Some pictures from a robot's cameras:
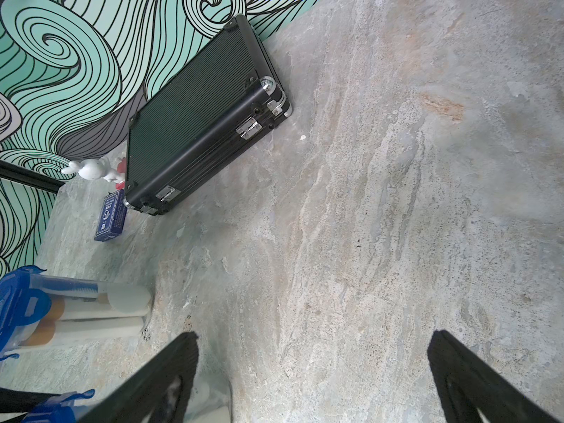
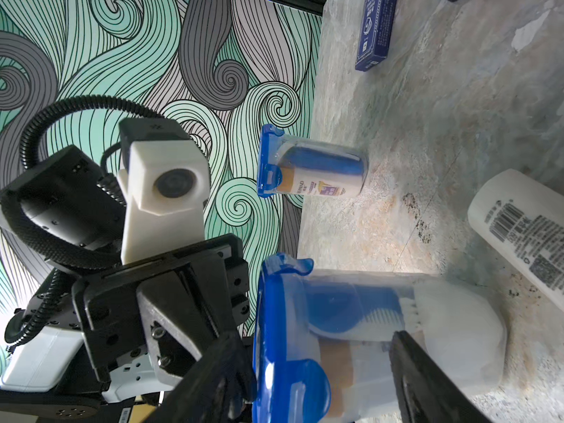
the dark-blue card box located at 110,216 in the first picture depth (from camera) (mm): 515
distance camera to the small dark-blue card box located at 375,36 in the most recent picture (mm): 284
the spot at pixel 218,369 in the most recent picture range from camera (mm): 79
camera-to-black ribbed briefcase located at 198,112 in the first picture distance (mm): 375
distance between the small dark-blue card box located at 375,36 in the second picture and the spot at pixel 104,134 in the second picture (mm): 662
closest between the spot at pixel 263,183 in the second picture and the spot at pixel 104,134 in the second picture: spot at pixel 263,183 in the second picture
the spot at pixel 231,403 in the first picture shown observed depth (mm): 268
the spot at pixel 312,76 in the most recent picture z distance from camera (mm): 679
